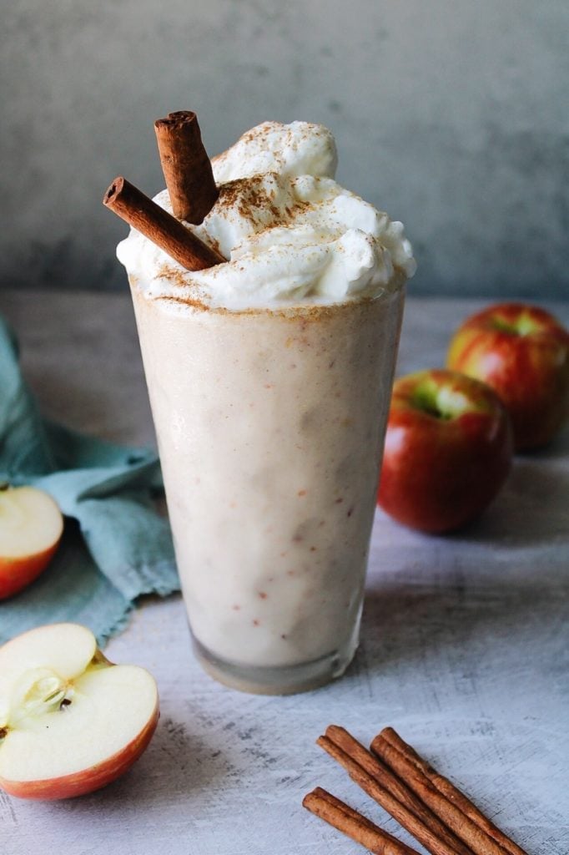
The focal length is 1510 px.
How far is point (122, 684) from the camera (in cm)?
51.1
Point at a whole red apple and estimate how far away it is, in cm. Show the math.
Pixel: (442, 451)
Edges: (427, 531), (458, 374)
Size in pixels = √((458 - 427)² + (531 - 374)²) = 160 px
Physical size ≈ 6.7 cm
Distance = focal length × physical size / size in pixels = 1510 × 6.7 / 160 = 63.2 cm
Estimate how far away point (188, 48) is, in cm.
83.8
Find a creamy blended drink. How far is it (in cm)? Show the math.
Pixel: (272, 404)
Edges: (268, 690), (276, 122)
Size in pixels = √((276 - 268)² + (690 - 122)²) = 568 px
Physical size ≈ 19.0 cm
Distance = focal length × physical size / size in pixels = 1510 × 19.0 / 568 = 50.5 cm
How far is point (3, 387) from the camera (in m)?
0.675
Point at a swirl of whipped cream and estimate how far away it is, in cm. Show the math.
Pixel: (279, 229)
Edges: (117, 252), (401, 224)
Size in pixels = √((401 - 117)² + (252 - 224)²) = 285 px
Physical size ≈ 9.3 cm
Distance = focal length × physical size / size in pixels = 1510 × 9.3 / 285 = 49.3 cm
